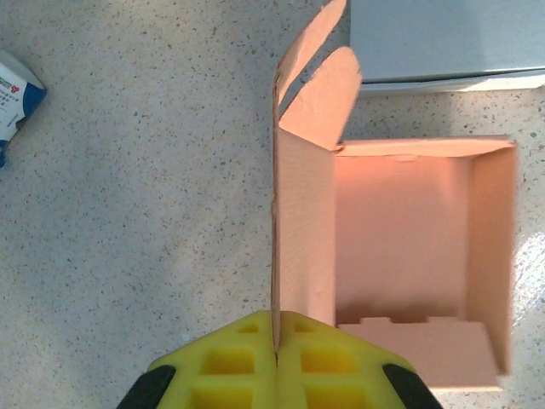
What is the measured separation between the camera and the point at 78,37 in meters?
0.34

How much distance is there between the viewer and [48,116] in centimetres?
35.3

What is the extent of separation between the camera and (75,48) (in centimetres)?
34.2

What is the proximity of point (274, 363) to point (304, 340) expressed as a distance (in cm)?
1.1

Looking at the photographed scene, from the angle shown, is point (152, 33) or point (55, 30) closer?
point (152, 33)

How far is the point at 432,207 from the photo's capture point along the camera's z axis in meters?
0.25

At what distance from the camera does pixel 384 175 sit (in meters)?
0.25

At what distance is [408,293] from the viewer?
253 millimetres

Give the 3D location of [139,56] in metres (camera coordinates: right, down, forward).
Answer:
(-0.131, -0.147, 0.321)

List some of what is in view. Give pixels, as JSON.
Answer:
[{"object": "thin upright side wall", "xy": [298, 231]}]

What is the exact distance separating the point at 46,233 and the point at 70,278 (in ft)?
0.19

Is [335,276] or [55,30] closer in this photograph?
[335,276]

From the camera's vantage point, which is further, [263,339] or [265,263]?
[265,263]

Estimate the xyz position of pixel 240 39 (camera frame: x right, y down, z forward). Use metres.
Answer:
(-0.029, -0.149, 0.293)

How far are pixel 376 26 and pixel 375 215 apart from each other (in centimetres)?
13.4

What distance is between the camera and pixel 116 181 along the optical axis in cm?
33.1

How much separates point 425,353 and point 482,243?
0.08 metres

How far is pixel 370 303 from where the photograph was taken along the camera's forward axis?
0.26m
